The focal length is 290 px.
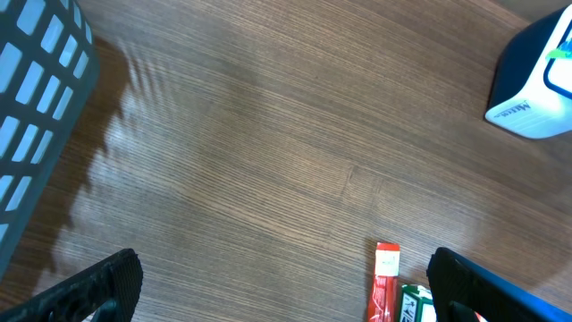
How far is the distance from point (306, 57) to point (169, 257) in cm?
25.1

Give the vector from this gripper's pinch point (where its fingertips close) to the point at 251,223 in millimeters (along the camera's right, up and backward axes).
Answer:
(-35, -28, -195)

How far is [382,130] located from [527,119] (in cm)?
16.8

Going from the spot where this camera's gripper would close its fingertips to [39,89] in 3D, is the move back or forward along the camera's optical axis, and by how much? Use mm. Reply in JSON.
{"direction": "forward", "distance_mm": 95}

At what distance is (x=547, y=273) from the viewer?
1.127 ft

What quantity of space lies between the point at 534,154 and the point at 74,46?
502 mm

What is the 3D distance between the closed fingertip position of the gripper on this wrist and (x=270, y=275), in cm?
20.8

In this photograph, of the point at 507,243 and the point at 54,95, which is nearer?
the point at 54,95

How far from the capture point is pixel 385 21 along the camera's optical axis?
349mm

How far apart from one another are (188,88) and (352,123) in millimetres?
180

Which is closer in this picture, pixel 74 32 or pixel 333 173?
pixel 74 32

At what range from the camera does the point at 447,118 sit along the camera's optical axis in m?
0.347

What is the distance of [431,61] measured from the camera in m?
0.353

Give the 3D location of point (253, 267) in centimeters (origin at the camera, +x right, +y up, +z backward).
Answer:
(-3.3, -10.4, -28.5)

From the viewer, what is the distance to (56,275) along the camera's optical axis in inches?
10.05

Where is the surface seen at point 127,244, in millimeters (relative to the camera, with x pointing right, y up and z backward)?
(-149, -77, -268)

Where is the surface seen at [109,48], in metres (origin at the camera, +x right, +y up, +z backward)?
(-0.178, 0.113, -0.288)

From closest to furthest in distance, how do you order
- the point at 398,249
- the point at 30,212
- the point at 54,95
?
the point at 54,95, the point at 30,212, the point at 398,249

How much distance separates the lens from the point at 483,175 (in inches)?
13.63

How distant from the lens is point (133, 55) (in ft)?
0.957

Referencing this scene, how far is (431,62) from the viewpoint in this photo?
353 millimetres

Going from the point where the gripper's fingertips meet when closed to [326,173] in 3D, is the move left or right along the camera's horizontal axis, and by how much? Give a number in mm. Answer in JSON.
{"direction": "right", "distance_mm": 43}

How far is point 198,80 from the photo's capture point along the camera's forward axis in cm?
30.0

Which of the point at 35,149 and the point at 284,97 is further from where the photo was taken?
the point at 284,97

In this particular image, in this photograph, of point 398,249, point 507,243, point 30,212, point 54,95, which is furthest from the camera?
point 507,243

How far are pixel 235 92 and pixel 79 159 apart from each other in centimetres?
16.2

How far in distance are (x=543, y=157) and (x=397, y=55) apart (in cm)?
23.1
